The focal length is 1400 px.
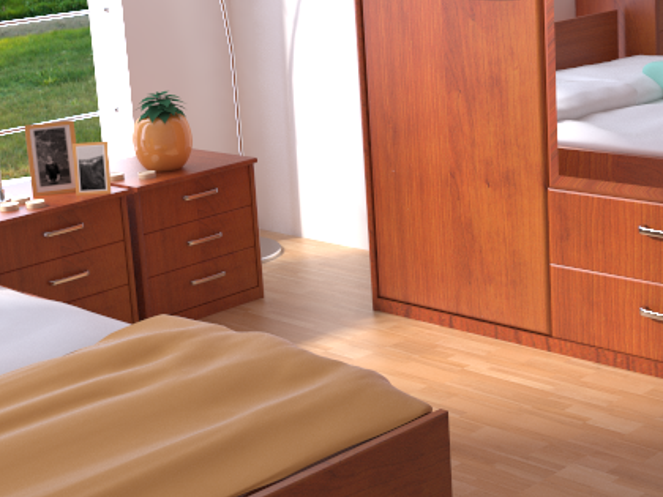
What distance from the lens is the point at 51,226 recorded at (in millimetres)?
3620

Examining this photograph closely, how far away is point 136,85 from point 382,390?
2386 mm

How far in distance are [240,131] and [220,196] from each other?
0.73 metres

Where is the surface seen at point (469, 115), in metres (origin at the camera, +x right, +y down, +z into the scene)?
(0.35, -0.34, 3.58)

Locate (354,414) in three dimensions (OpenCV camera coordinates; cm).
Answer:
(4, 28, 240)

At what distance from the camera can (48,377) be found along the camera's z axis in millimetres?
2582

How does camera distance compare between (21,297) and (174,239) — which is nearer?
(21,297)

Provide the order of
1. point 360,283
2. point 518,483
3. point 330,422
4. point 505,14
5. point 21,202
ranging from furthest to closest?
point 360,283, point 21,202, point 505,14, point 518,483, point 330,422

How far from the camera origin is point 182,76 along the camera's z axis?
15.5 ft

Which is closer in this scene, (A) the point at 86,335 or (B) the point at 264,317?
(A) the point at 86,335

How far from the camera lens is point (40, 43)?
6.28 metres

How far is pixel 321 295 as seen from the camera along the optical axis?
4.17 m

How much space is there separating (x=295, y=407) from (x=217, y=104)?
260cm

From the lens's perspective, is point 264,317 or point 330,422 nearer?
point 330,422

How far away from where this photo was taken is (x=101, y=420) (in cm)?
238

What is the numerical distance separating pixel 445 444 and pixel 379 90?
5.07 feet

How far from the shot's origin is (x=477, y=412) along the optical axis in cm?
321

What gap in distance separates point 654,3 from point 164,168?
4.85ft

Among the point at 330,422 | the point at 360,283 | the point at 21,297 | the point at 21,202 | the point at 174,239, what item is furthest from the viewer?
the point at 360,283

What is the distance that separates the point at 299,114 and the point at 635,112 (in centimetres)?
171

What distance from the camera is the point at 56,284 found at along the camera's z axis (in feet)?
11.9

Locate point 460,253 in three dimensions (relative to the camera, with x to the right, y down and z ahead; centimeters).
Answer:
(34, 1, 371)

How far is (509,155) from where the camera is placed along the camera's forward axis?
3.52 m
